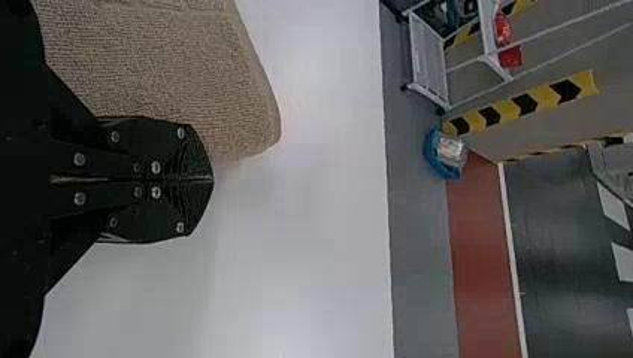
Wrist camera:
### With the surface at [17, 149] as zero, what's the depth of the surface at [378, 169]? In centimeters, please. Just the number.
25.6

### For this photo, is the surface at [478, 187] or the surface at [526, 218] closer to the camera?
surface at [478, 187]

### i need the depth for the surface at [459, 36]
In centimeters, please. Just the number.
219.5

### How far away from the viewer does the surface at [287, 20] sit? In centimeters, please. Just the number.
31.2

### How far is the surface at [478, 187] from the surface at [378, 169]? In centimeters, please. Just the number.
222.9

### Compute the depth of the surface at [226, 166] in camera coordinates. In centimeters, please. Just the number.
24.1

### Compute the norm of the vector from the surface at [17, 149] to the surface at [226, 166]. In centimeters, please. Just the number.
14.5

